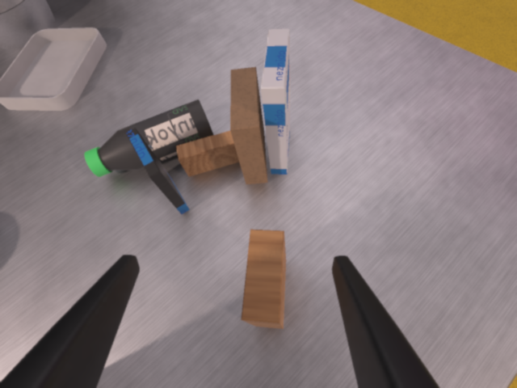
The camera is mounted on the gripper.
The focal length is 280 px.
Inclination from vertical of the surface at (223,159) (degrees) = 0 deg
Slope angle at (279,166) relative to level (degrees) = 90 deg
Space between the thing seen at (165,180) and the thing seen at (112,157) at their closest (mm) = 6 mm
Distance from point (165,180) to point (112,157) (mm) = 93 mm
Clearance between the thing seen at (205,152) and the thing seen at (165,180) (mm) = 17 mm
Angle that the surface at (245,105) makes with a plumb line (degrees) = 90 deg
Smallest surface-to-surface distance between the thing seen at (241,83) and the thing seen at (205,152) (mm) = 5 mm
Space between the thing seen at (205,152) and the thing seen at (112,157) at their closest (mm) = 6 mm
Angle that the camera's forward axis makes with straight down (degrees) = 28 deg
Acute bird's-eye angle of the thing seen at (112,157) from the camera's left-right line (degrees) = 23 deg
